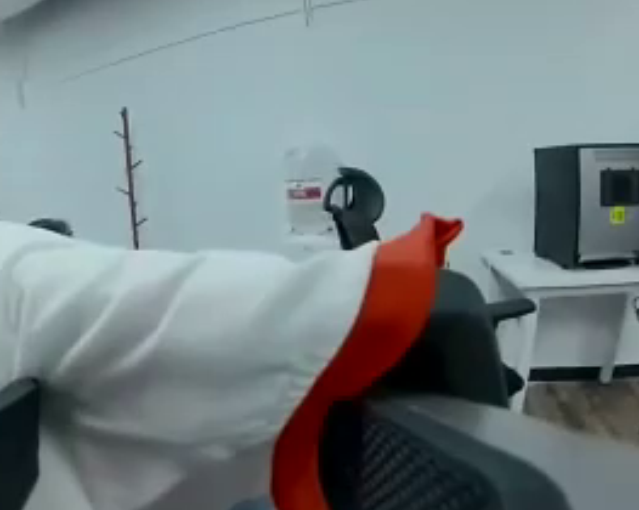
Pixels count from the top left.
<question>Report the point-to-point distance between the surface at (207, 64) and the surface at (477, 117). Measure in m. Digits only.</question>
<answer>1.53</answer>
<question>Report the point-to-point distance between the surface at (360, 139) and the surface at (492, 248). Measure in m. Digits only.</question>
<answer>0.87</answer>
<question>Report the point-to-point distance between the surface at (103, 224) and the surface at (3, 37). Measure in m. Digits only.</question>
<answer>2.19</answer>
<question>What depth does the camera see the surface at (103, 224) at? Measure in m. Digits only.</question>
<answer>2.28</answer>
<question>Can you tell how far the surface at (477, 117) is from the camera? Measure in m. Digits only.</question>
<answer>1.81</answer>
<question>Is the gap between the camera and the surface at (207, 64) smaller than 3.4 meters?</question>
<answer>Yes</answer>
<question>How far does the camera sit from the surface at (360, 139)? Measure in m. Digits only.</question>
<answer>1.92</answer>
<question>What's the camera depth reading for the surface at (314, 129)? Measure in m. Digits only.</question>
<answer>1.94</answer>
